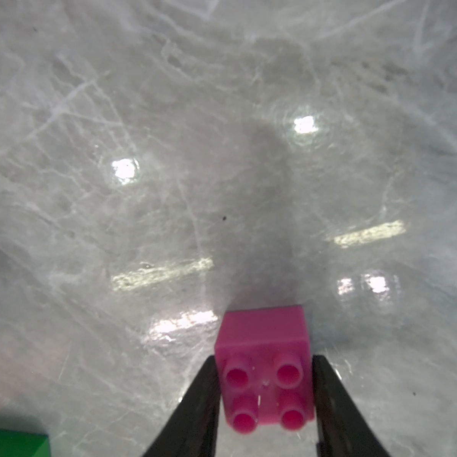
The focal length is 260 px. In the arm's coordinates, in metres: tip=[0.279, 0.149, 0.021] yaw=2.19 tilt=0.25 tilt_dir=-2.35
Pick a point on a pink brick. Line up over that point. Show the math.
Pink brick: pixel (261, 328)
Where the gripper would land: (268, 369)
Gap right in the picture ~ -0.002 m
Gap up in the picture ~ 0.018 m
Picture right, in the arm's axes = (cos(yaw), sin(yaw)) = (cos(2.19), sin(2.19)) = (-0.580, 0.814)
Picture up, in the arm's axes = (-sin(yaw), cos(yaw)) = (-0.814, -0.580)
Move = gap right * picture right + gap up * picture up = -0.002 * (-0.580, 0.814) + 0.018 * (-0.814, -0.580) = (-0.013, -0.012) m
Goal = tip + move = (0.279, 0.149) + (-0.013, -0.012) = (0.266, 0.137) m
Length of the move = sqrt((-0.013)**2 + (-0.012)**2) = 0.018 m
Lined up to begin with (within 0.02 m)? 0.018 < 0.02, so yes
